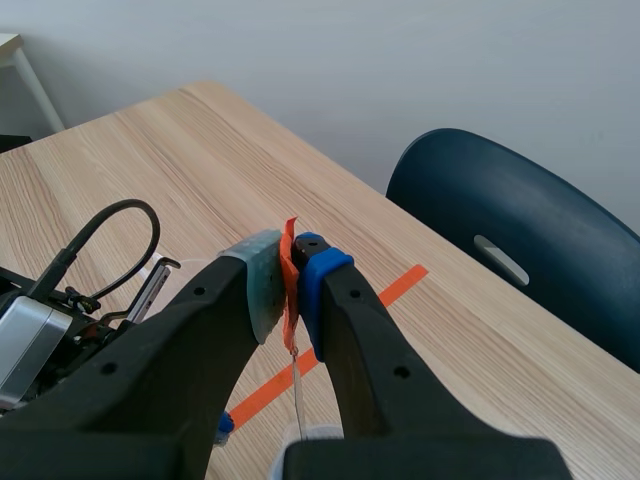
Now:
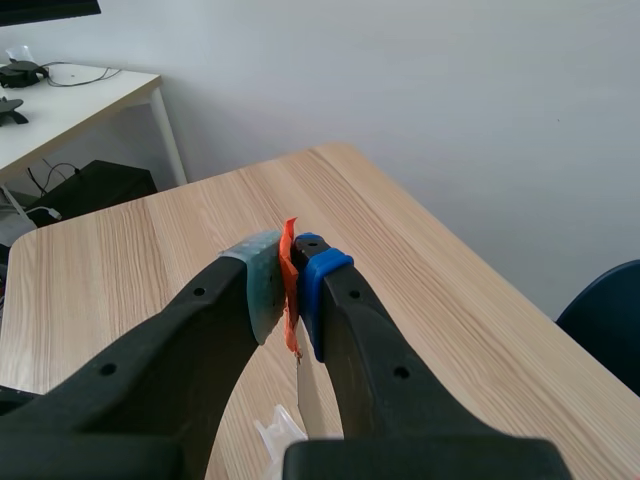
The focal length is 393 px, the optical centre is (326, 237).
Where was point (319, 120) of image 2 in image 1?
[194, 68]
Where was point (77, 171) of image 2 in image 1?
out of view
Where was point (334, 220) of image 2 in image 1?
[204, 143]
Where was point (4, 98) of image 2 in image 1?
out of view
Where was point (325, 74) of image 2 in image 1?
[190, 21]
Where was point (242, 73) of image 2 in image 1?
[109, 26]
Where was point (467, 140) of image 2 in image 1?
[326, 72]
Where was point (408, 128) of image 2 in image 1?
[275, 67]
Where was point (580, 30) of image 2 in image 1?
out of view
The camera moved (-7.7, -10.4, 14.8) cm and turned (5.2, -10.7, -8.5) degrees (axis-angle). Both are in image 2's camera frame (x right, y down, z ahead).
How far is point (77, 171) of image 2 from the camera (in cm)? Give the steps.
Same point in image 1: out of view, so can't triangulate
Depth ~ 126.2 cm
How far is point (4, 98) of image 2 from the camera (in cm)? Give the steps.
Same point in image 1: out of view, so can't triangulate
Depth ~ 102.5 cm
